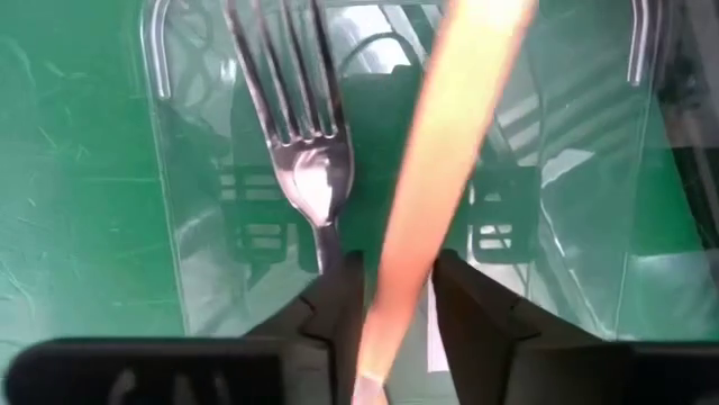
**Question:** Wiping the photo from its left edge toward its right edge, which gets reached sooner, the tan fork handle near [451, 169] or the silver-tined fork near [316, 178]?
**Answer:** The silver-tined fork

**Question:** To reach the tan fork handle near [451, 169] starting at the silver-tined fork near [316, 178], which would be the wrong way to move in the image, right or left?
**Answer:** Left

